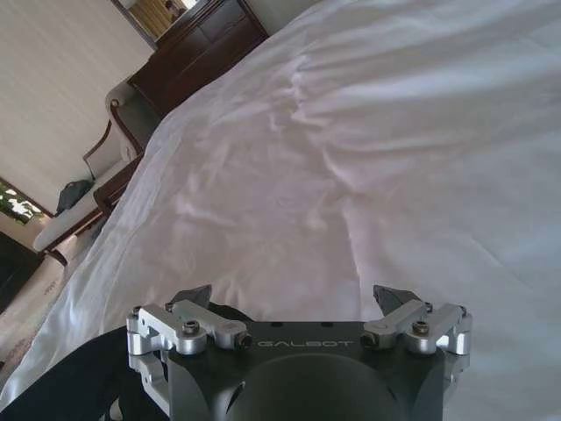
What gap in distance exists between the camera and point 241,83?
1.043 m

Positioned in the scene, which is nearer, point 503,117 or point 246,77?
point 503,117

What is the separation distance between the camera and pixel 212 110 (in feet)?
3.466

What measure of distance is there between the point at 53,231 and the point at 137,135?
1375 millimetres

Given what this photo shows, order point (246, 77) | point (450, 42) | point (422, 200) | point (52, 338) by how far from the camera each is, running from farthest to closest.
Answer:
point (246, 77), point (52, 338), point (450, 42), point (422, 200)

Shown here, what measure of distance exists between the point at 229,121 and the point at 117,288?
1.568 ft

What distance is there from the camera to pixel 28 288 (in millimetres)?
3848

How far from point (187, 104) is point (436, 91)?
1.208m

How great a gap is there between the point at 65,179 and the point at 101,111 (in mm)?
956

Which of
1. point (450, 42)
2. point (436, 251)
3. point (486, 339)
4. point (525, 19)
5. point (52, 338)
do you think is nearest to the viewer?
point (486, 339)

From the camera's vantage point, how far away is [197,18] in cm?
260.6

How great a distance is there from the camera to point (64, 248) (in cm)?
408.6

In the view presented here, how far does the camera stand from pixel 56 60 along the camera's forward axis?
3.122 meters

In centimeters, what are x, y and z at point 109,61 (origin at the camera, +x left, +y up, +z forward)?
(154.5, 139.7, 315.2)

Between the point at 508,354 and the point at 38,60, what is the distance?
3.998 metres

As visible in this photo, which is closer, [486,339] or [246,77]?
[486,339]

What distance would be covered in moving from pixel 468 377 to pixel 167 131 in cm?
129.8

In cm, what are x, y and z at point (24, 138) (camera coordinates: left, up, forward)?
(258.4, 76.8, 350.3)

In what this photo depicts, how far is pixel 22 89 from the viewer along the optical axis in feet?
10.649

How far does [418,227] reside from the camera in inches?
11.19

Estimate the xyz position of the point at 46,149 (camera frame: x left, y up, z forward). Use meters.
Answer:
(2.421, 0.666, 3.584)

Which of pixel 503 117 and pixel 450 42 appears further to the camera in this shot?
pixel 450 42

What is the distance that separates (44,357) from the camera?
0.578 m
